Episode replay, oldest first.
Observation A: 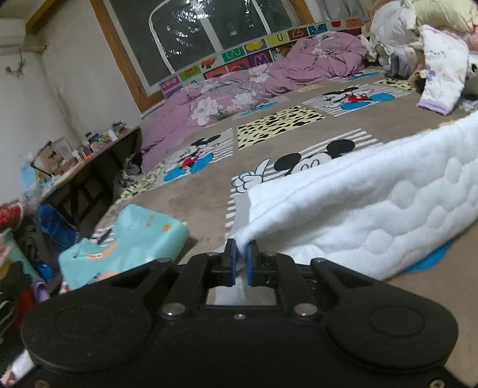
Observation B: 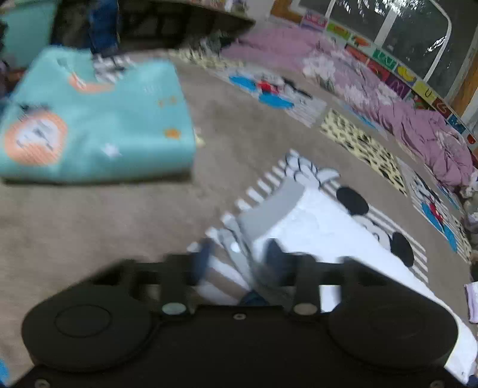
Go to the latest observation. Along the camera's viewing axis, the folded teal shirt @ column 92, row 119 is 15 centimeters out.
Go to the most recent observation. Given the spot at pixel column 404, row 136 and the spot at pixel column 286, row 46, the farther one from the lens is the spot at pixel column 286, row 46.
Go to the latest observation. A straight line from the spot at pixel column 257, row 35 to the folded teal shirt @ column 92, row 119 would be 137 centimeters long.
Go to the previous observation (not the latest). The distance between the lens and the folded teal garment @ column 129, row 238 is 31 centimeters.
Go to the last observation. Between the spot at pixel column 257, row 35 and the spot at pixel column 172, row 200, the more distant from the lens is the spot at pixel column 257, row 35.
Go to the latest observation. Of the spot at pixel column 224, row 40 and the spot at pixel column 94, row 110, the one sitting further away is the spot at pixel column 224, row 40.
